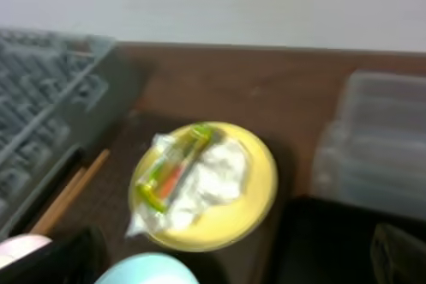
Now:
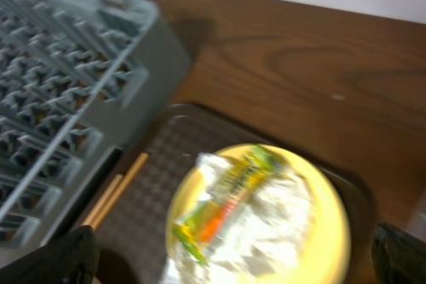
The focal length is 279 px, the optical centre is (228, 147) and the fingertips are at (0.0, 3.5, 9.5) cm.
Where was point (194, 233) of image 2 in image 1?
[155, 191]
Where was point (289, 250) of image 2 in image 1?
[233, 189]
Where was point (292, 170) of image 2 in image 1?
[229, 137]
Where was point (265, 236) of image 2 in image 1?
[213, 183]
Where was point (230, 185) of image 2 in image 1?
[181, 151]
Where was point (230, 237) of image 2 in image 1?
[185, 190]
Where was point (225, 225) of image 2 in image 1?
[180, 180]
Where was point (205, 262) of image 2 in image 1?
[166, 212]
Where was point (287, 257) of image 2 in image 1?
[232, 194]
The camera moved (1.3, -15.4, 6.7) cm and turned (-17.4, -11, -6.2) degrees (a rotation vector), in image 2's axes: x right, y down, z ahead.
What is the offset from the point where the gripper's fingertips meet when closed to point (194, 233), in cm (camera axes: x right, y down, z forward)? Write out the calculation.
Same point in image 1: (155, 191)
Lens distortion: small
With the camera's turn undone = (155, 191) rotated by (17.4, 11, 6.2) degrees = (211, 100)
Parallax in y = 100 - 233 = -133 px
Pixels from centre = 100 - 147 = -47 px
Depth = (focal length * move down - pixels from centre * move ahead) / parallax = (279 * (-15.4) - (-47) * 6.7) / (-133) = (-4296.6 - (-314.9)) / (-133) = -3981.7 / (-133) = 29.9 cm
Right of the camera = (x - centre x) * depth / focal length = (194 - 228) * 29.9 / 279 = -3.6 cm
Down from the camera = (y - centre y) * depth / focal length = (233 - 147) * 29.9 / 279 = 9.2 cm
Offset = (right, down, depth) - fingertips = (-3.6, 9.2, 29.9) - (0.0, 3.5, 9.5) = (-3.6, 5.7, 20.4) cm
Would closing now pinch that exact spot? no
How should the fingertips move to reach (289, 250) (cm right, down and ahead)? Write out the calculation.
Same point in image 1: (233, 189)
Lens distortion: small
With the camera's turn undone = (233, 189) rotated by (17.4, 11, 6.2) degrees = (288, 107)
Parallax in y = 107 - 250 = -143 px
Pixels from centre = 107 - 147 = -40 px
Depth = (focal length * move down - pixels from centre * move ahead) / parallax = (279 * (-15.4) - (-40) * 6.7) / (-143) = (-4296.6 - (-268)) / (-143) = -4028.6 / (-143) = 28.2 cm
Right of the camera = (x - centre x) * depth / focal length = (289 - 228) * 28.2 / 279 = 6.2 cm
Down from the camera = (y - centre y) * depth / focal length = (250 - 147) * 28.2 / 279 = 10.4 cm
Offset = (right, down, depth) - fingertips = (6.2, 10.4, 28.2) - (0.0, 3.5, 9.5) = (6.2, 6.9, 18.7) cm
Would closing now pinch that exact spot? no
